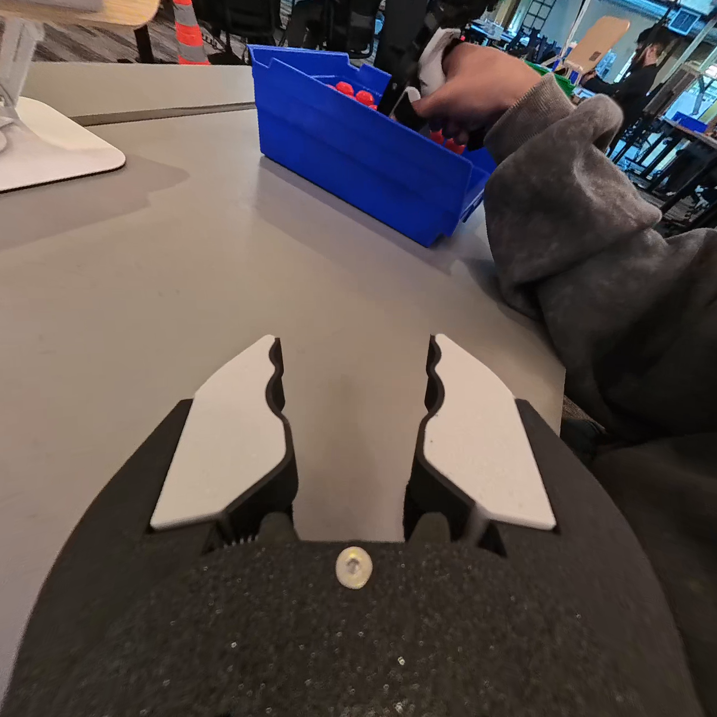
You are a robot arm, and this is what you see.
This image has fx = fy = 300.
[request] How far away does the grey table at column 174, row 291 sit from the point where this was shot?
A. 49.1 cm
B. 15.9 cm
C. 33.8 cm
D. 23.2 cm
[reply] D
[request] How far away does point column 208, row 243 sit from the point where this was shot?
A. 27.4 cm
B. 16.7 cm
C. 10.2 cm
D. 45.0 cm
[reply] A
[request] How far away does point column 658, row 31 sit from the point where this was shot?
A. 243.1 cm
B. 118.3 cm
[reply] A
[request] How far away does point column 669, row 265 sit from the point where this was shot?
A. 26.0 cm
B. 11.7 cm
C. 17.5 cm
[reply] A
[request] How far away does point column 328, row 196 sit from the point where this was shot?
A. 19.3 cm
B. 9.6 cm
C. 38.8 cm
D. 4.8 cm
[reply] C
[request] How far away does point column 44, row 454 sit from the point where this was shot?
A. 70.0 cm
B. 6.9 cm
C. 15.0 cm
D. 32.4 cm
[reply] C
